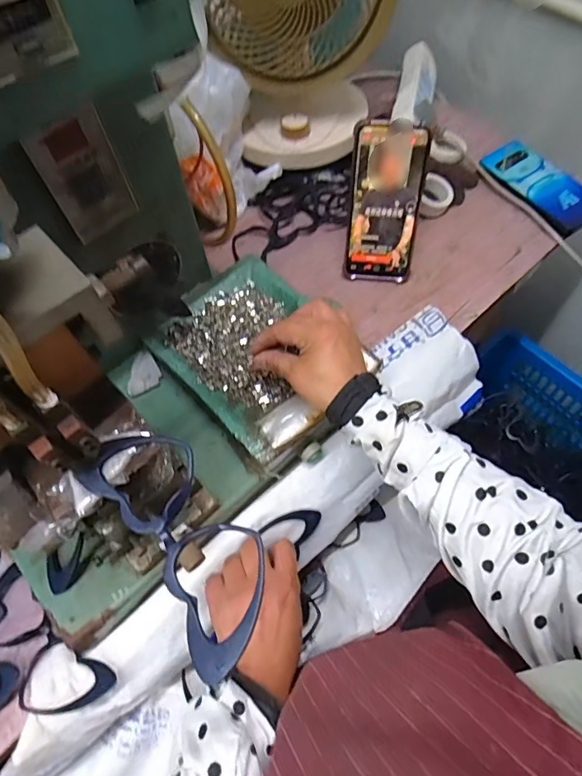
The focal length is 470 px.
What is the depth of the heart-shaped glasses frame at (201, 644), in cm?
26.3
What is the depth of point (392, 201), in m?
0.52
